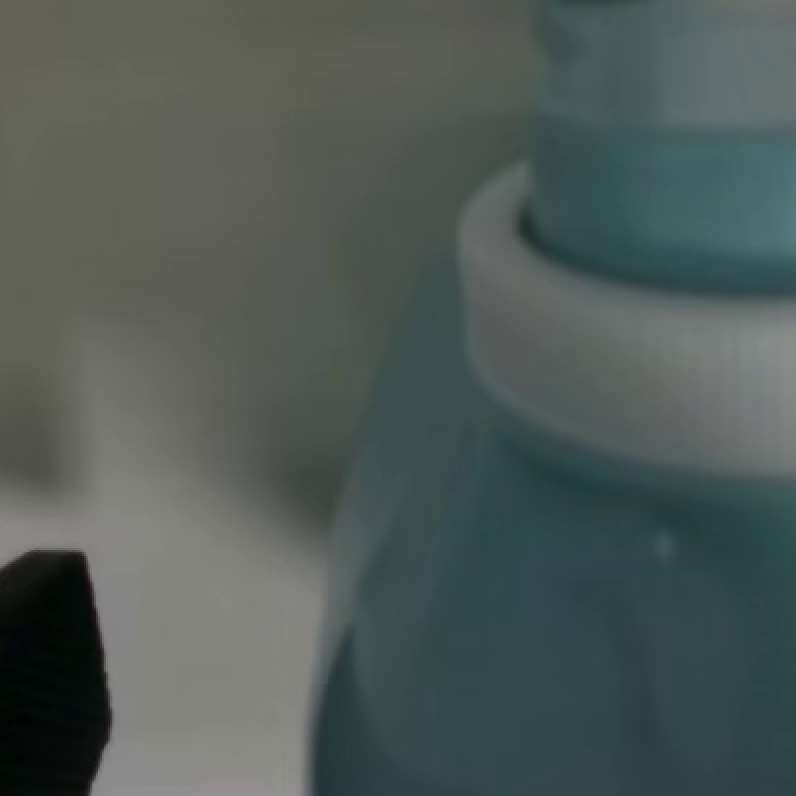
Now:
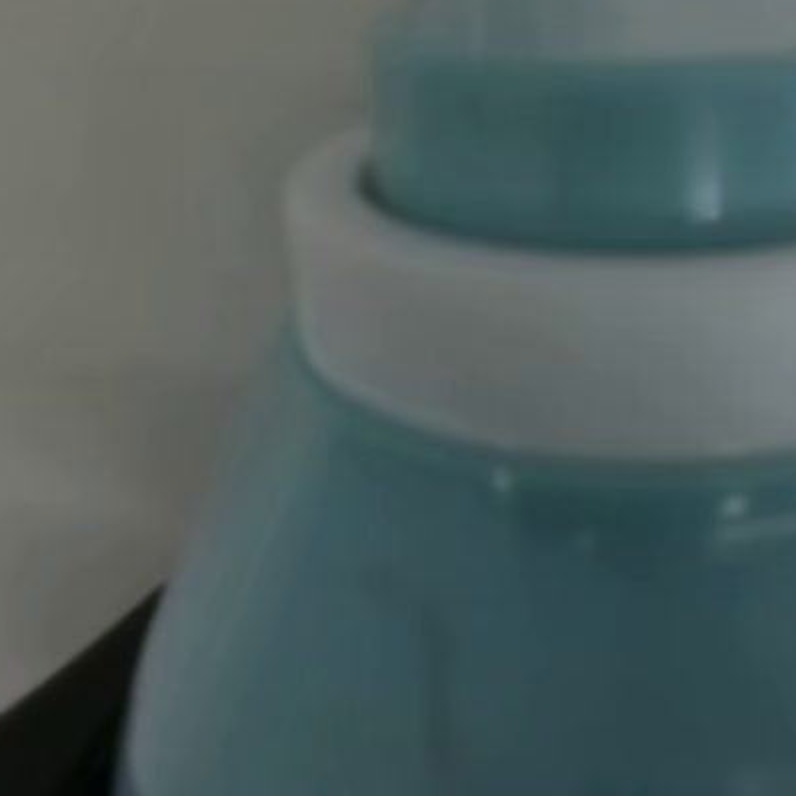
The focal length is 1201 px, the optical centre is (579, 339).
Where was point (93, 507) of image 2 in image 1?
out of view
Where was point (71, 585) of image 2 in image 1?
out of view
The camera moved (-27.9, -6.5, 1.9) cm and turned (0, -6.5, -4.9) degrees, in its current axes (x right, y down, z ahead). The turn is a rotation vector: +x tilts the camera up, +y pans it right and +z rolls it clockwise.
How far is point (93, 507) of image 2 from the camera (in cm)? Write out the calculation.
In image 1: out of view, so can't triangulate
Depth ≈ 15.3 cm
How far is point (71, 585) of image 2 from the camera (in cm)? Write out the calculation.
In image 1: out of view, so can't triangulate
Depth ≈ 15.8 cm
